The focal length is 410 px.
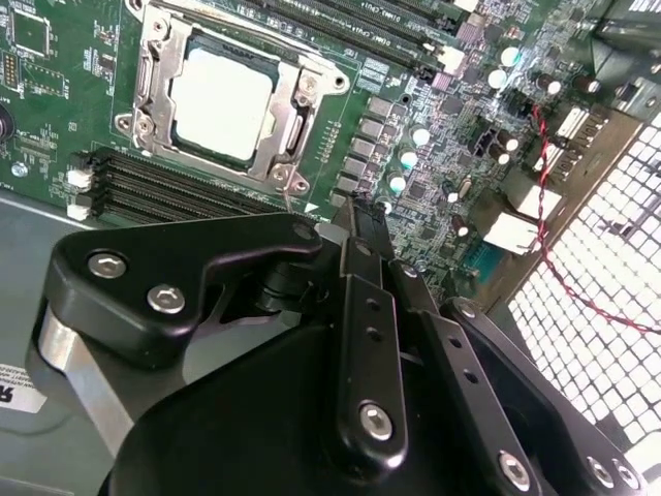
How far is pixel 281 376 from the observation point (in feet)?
0.24

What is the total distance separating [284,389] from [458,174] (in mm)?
169

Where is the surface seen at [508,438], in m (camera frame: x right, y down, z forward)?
(0.031, 0.033, 0.070)

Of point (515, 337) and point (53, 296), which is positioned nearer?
point (53, 296)

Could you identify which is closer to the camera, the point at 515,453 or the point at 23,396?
the point at 515,453

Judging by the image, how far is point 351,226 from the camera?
0.13 m

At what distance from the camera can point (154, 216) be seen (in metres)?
0.23

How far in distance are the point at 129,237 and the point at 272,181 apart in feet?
0.44

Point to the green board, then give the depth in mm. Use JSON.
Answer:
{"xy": [434, 155], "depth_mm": 205}

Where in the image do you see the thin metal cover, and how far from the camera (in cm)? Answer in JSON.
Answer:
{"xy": [158, 72], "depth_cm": 18.4}

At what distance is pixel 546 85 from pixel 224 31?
143 millimetres

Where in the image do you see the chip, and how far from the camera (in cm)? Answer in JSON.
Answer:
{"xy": [222, 87], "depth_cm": 18.5}

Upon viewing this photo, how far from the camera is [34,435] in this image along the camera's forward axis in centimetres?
13.9

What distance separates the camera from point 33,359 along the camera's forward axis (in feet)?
0.25

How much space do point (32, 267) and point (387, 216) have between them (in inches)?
7.07

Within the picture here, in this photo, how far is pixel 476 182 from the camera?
212mm

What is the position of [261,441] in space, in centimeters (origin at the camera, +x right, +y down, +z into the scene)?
(-1.0, 2.9, 6.1)

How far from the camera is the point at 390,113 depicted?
7.62 inches

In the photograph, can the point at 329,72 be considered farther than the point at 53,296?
Yes

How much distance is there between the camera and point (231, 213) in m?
0.23
